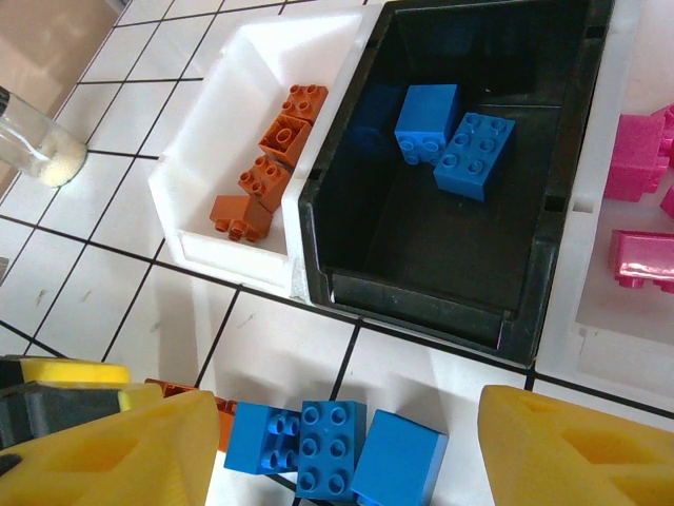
Against the white tray seen at (x=275, y=53), is the studded pink lego seen at (x=639, y=255) farther from or nearer to the camera? Reply farther or closer.
Closer.
In the wrist camera image, does the blue lego seen at (x=480, y=141) need to be moved right or left to be at the white tray seen at (x=275, y=53)?
Left.
Considering only the image's vertical axis, to reach the blue lego seen at (x=480, y=141), which way does the white tray seen at (x=275, y=53) need to move?
Down.
Would a person carrying the black tray seen at (x=413, y=255) over to the studded pink lego seen at (x=639, y=255) have to move it toward the right or the left side of the photo?
Right.
Can you tell me whether moving the gripper 33cm forward would bring its fingertips beyond the blue lego seen at (x=480, y=141)?
Yes.
